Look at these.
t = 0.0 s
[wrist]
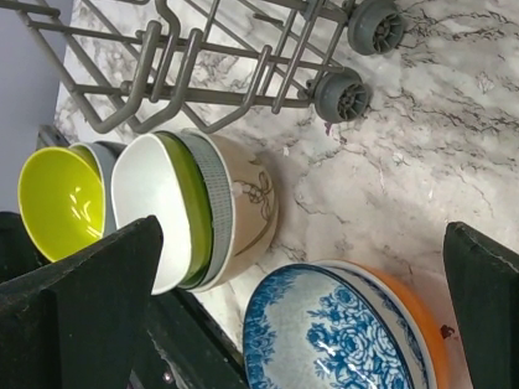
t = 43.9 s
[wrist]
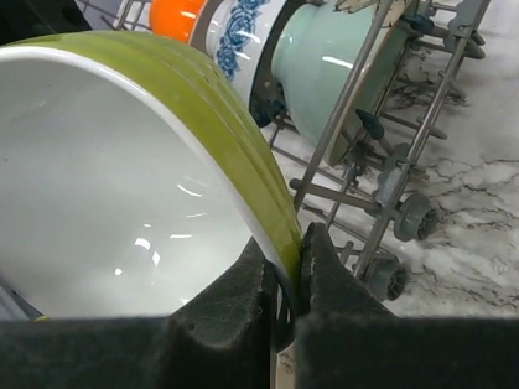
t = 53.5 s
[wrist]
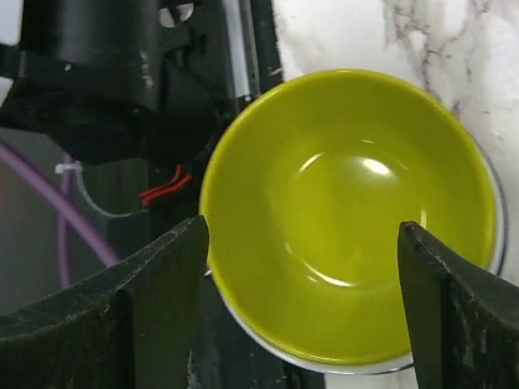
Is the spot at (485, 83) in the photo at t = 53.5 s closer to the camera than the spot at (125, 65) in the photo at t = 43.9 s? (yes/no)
no

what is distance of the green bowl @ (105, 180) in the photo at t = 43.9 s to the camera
about 17.2 centimetres

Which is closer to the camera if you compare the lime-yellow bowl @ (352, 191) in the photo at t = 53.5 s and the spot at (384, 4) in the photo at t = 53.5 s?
the lime-yellow bowl @ (352, 191) in the photo at t = 53.5 s

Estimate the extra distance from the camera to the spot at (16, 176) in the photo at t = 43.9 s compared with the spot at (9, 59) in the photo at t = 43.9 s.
about 5.2 centimetres

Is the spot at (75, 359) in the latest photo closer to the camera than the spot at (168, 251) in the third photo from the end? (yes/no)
yes

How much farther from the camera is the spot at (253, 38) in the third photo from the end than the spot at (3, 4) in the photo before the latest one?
20.2 centimetres

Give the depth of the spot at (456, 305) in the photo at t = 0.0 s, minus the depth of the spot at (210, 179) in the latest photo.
-7.1 centimetres

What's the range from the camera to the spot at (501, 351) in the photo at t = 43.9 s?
about 3.1 centimetres

